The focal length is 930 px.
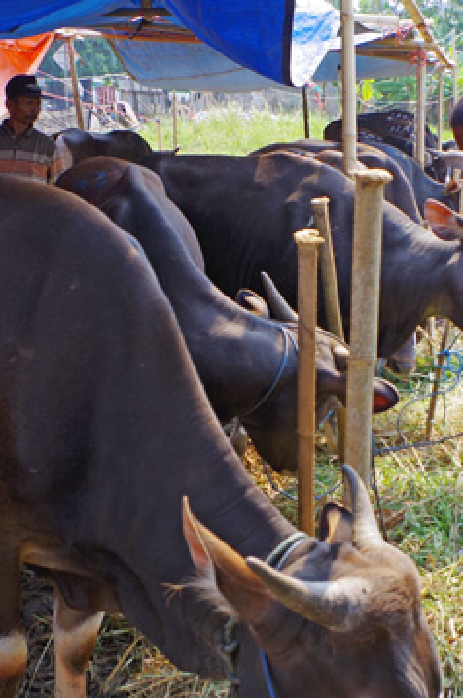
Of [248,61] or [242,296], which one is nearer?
[242,296]

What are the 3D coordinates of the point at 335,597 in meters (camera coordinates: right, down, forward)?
(0.26, 0.63, 2.32)

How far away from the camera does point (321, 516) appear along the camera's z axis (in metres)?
2.86

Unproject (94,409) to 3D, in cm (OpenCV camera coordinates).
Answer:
(-48, 21, 328)

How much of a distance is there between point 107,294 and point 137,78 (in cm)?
1053

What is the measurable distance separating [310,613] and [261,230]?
5.03m

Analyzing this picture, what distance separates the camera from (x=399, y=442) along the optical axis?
675 cm

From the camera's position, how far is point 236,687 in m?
2.83

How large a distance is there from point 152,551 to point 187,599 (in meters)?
0.22

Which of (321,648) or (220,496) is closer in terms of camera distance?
(321,648)

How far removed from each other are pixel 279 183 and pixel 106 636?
398 cm

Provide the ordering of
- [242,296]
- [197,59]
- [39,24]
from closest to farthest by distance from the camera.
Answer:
[242,296] < [39,24] < [197,59]

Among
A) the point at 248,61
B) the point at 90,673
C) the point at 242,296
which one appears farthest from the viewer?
the point at 248,61

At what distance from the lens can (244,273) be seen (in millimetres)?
7255

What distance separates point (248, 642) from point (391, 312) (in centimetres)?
471

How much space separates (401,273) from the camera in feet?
23.0

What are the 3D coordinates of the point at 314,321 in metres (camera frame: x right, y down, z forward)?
(0.33, -0.11, 3.71)

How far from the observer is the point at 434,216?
6.92m

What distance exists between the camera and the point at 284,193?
7.12 m

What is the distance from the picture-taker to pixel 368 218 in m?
3.32

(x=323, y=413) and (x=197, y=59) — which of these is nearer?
(x=323, y=413)

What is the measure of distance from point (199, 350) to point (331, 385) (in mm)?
669

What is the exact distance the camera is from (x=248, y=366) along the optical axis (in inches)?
176
